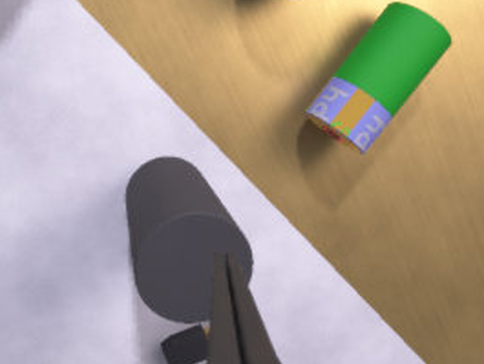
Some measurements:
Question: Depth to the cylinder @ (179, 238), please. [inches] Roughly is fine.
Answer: The depth is 6 inches.

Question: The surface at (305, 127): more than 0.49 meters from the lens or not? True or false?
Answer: false

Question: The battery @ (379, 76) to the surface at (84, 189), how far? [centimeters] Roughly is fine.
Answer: Around 14 centimeters, point to point.

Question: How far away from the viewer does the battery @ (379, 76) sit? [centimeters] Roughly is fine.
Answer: 22 centimeters, roughly.

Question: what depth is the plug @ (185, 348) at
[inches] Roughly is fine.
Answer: Somewhere near 10 inches.

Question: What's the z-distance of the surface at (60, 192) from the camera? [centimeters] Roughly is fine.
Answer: About 22 centimeters.

